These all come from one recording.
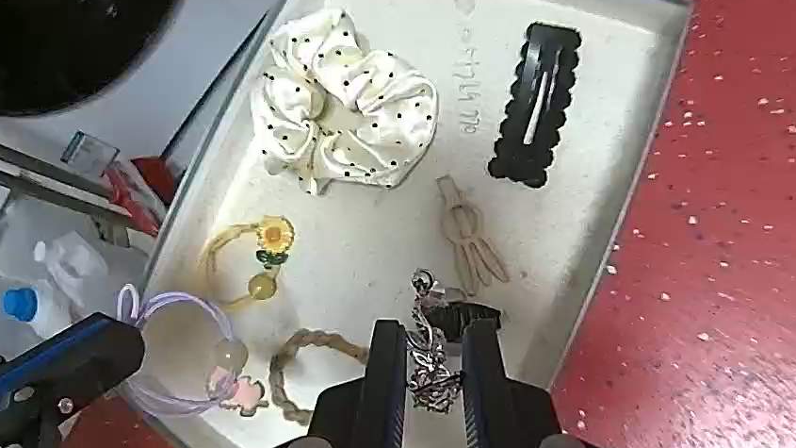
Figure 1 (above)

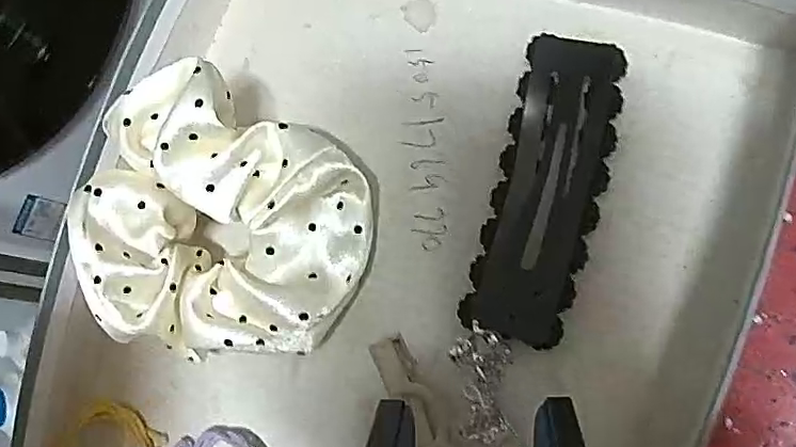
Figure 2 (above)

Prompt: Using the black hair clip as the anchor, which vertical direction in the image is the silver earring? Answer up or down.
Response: Down.

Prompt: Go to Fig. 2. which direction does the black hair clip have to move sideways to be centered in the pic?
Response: Left.

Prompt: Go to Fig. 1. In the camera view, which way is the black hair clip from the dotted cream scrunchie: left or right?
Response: Right.

